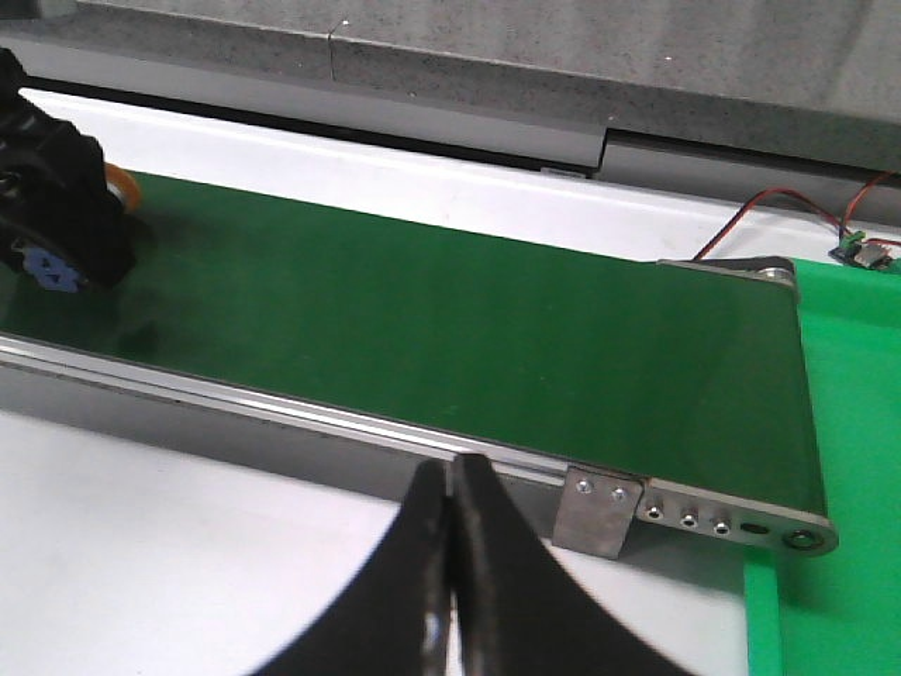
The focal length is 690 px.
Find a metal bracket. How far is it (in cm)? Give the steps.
Pixel: (599, 503)
Edge pixels: (560, 504), (630, 520)
Size in the image = √((630 - 560)² + (520 - 504)²) = 72 px
True size ≈ 3.2 cm
Distance from the camera = focal length × true size / size in the image = 690 × 3.2 / 72 = 30.7 cm
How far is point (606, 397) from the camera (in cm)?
33.5
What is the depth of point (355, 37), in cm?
54.4
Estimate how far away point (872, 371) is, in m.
0.44
